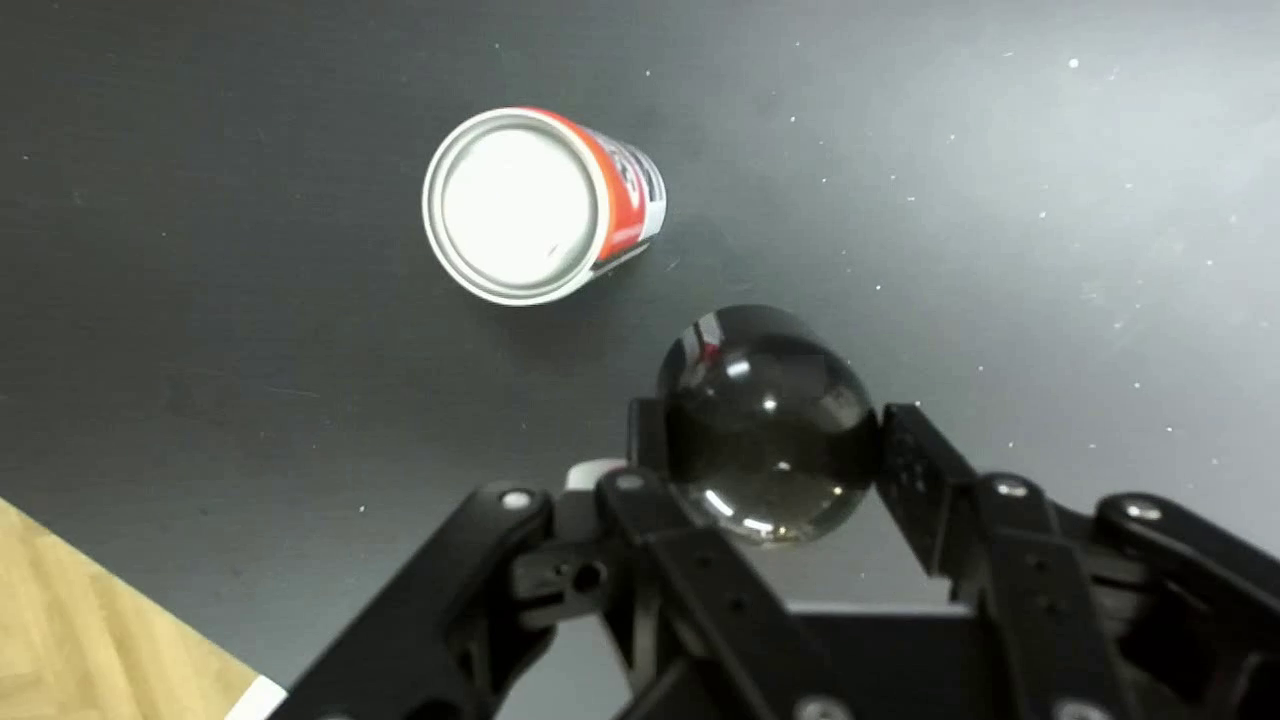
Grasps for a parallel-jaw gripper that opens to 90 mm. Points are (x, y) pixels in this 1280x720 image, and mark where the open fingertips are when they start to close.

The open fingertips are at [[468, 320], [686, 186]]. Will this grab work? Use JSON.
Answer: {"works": true}

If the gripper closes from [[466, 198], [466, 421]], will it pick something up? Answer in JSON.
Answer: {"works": false, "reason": "finger_hits_object"}

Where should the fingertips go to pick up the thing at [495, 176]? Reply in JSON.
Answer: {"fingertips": [[530, 78], [557, 325]]}

